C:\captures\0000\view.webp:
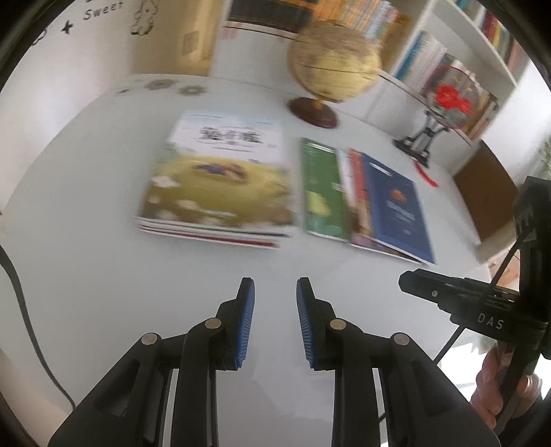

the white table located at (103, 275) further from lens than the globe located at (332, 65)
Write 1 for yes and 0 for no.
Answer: 0
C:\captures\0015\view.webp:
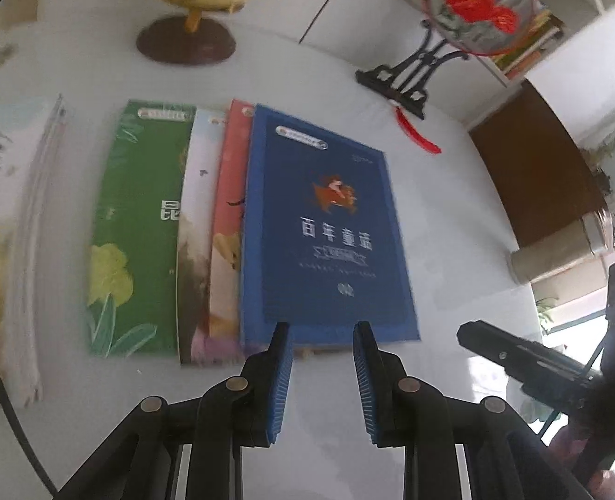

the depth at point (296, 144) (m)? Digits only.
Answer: 0.259
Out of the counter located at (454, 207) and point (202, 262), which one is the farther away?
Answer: counter located at (454, 207)
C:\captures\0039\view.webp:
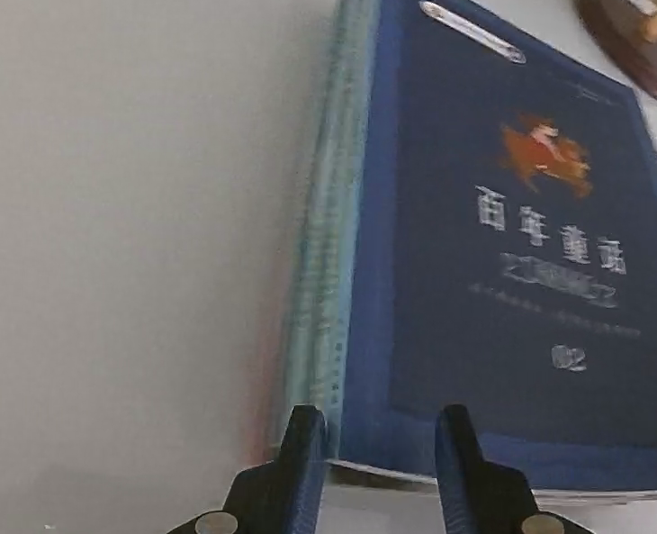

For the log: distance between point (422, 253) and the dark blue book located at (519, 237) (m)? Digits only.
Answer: 0.043
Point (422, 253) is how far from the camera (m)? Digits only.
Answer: 0.159
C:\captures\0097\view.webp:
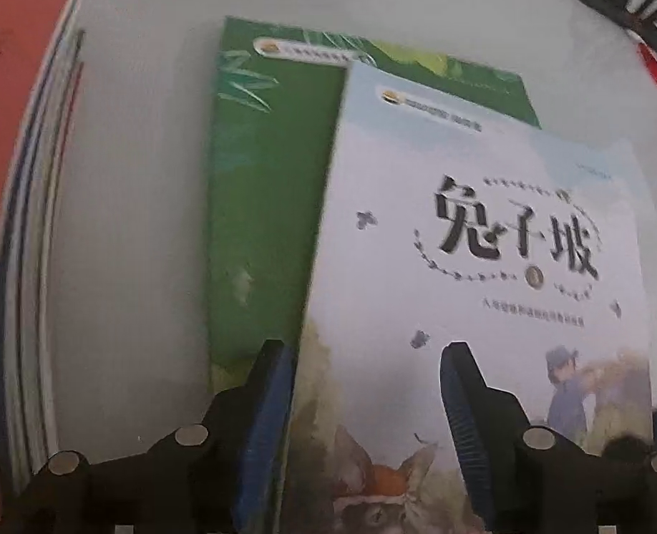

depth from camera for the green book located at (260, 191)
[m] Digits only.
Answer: 0.148
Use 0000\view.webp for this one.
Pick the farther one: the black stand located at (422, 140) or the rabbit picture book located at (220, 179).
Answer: black stand
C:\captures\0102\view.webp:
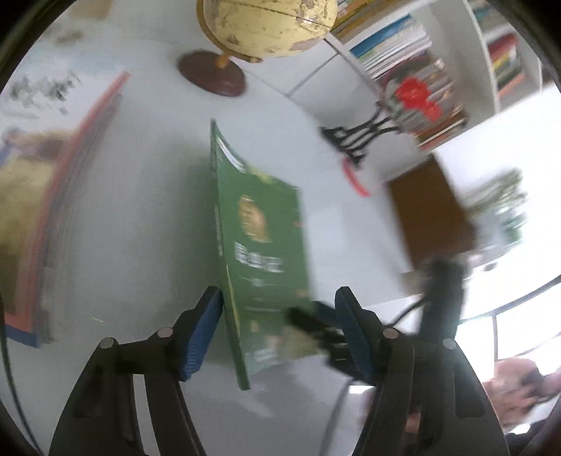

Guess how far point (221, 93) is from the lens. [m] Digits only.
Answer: 0.279
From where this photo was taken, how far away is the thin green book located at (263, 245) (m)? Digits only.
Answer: 0.205
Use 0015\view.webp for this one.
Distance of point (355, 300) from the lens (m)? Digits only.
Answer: 0.222
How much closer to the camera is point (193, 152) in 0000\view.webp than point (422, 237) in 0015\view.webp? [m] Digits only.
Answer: 0.078
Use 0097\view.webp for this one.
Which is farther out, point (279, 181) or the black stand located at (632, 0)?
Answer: black stand located at (632, 0)
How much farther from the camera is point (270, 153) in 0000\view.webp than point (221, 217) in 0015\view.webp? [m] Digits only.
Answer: 0.081
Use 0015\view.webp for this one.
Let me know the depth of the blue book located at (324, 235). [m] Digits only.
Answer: 0.233
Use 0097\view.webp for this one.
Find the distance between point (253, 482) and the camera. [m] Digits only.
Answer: 0.076
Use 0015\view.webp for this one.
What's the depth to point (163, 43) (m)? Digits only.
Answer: 0.243
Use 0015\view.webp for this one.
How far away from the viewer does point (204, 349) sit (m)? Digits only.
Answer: 0.164
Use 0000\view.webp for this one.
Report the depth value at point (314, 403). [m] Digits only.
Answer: 0.166
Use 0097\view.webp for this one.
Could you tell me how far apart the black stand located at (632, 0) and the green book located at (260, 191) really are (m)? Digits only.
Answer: 0.462
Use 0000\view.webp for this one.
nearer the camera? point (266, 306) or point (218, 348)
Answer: point (218, 348)
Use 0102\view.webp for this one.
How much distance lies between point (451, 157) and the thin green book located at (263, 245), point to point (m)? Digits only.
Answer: 0.848
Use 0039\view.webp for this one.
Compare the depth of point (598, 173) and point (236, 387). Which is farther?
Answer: point (598, 173)
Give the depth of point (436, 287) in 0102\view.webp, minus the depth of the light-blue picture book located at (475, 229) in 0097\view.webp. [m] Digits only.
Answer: -0.041
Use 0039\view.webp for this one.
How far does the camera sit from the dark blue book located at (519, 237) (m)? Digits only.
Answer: 0.179
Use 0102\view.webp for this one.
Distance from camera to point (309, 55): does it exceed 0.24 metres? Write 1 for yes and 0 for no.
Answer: 1
